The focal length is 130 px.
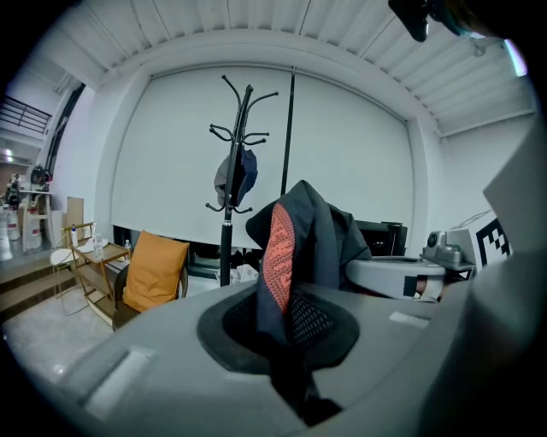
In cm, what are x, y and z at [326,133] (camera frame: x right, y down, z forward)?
(46.4, -73.8, 98.3)

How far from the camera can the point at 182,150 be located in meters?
0.858

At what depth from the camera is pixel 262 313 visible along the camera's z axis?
0.262 feet

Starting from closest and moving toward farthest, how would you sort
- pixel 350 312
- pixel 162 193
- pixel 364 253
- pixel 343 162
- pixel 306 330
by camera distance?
pixel 350 312, pixel 306 330, pixel 364 253, pixel 162 193, pixel 343 162

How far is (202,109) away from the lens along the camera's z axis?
33.68 inches

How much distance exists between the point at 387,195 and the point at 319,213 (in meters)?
1.539

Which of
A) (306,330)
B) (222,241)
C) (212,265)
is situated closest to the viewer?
(306,330)

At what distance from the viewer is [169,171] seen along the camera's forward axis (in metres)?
0.853

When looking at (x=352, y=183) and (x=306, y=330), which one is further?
(x=352, y=183)

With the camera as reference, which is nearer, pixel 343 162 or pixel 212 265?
pixel 343 162

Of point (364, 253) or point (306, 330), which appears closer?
point (306, 330)

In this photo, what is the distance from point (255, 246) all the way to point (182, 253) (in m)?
0.501

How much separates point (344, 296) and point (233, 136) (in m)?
0.664

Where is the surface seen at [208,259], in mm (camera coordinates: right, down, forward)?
(-750, 498, 1339)

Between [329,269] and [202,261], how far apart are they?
1448 millimetres

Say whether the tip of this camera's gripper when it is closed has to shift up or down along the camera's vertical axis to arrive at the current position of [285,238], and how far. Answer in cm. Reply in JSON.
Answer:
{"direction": "up", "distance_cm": 3.8}

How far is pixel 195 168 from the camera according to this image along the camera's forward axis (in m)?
0.879

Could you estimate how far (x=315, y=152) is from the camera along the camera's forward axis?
38.51 inches

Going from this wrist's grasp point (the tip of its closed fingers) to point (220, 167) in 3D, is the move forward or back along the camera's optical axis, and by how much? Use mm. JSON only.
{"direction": "forward", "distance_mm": 487}

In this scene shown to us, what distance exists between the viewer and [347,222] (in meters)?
0.136

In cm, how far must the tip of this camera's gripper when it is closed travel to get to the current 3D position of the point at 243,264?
105.2

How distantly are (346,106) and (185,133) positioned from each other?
159.6 centimetres

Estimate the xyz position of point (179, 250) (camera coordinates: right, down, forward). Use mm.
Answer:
(-582, 212, 684)

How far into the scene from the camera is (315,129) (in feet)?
3.186

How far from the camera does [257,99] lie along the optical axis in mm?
542

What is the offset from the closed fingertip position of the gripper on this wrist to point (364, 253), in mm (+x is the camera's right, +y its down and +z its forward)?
(96, -10, 17)

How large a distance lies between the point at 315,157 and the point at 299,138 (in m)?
0.207
